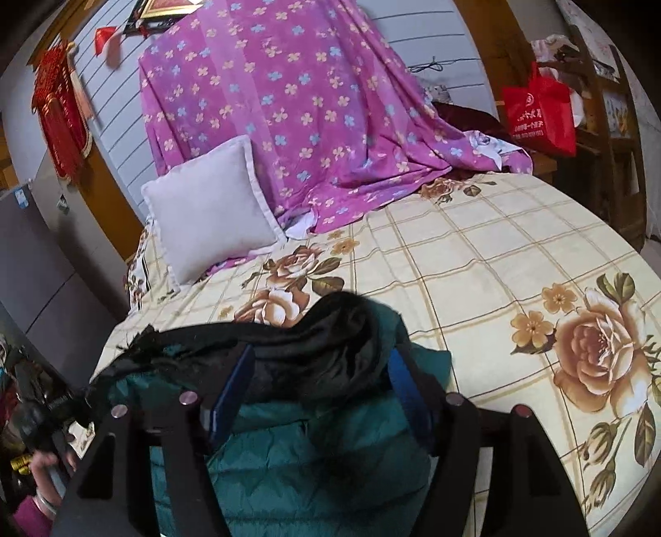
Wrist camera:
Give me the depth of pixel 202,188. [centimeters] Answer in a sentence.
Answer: By my estimate, pixel 202,188 is 66.5 cm from the camera.
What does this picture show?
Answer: A wide-angle view of a bed with a floral, checked sheet, a pale pillow, a flowered cloth along the back and a dark green padded garment in front, with black gripper arms in the foreground.
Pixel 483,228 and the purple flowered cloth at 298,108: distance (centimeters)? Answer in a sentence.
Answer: The distance of pixel 483,228 from the purple flowered cloth at 298,108 is about 65.9 cm.
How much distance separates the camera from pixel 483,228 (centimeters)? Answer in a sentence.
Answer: Along the camera's viewing axis, pixel 483,228 is 36.5 cm out.
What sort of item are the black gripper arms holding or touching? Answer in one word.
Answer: Garment
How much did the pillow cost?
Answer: The photo can't tell.
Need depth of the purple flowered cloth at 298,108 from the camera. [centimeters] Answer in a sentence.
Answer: The camera's distance to the purple flowered cloth at 298,108 comes out to 67.0 cm.
